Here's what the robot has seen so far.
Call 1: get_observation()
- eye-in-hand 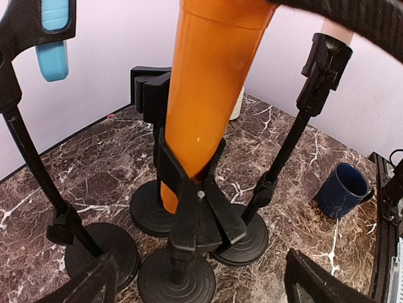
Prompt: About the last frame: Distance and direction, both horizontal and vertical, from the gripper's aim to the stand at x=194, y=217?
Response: 3 millimetres left, 11 millimetres up

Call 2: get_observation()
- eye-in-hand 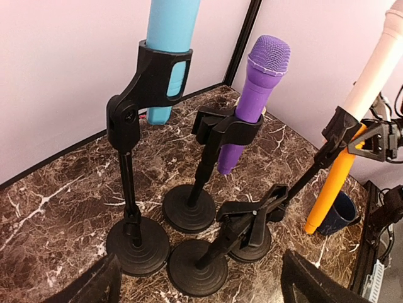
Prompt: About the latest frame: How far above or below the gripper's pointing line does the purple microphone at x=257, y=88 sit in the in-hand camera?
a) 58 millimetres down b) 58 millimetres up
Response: b) 58 millimetres up

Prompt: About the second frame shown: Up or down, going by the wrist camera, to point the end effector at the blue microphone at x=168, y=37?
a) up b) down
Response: a) up

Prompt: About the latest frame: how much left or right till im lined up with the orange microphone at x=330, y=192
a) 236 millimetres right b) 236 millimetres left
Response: a) 236 millimetres right

